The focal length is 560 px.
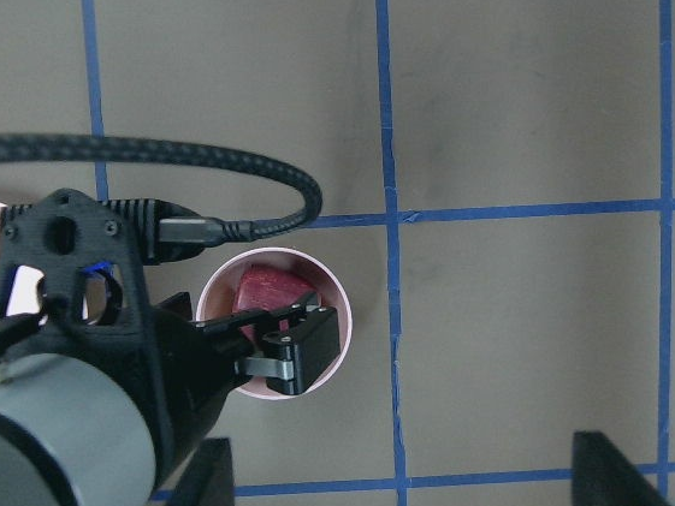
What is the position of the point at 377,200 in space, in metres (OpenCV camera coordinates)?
(0.034, -0.045, 0.475)

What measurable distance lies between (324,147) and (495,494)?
1.134 feet

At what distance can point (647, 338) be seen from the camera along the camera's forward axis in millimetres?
482

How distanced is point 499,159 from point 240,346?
0.292 m

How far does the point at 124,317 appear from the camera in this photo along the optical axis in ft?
0.752

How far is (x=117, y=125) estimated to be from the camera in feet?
1.549

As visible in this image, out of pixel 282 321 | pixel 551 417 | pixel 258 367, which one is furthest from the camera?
pixel 551 417

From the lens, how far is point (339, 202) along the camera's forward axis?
47.6cm

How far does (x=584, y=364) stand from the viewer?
48.6cm

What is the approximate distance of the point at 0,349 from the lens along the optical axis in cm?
20.3

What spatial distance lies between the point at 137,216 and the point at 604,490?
0.200 m

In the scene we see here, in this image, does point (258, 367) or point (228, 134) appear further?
point (228, 134)

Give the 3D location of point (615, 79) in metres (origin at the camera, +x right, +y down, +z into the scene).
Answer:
(0.233, -0.145, 0.458)

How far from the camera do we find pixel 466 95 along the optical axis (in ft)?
1.519

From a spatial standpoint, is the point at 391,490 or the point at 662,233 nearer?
the point at 662,233

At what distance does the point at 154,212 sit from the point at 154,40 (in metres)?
0.277

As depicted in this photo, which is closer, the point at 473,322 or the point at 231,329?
the point at 231,329

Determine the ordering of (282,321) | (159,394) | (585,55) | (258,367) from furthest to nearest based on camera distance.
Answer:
(585,55)
(282,321)
(258,367)
(159,394)

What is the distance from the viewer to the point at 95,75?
1.534ft

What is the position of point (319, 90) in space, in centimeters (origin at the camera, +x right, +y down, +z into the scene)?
(-1.5, -13.6, 46.5)

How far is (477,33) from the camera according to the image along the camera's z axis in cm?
45.7

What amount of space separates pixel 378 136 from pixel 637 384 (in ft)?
1.037

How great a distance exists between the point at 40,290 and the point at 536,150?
1.267 feet
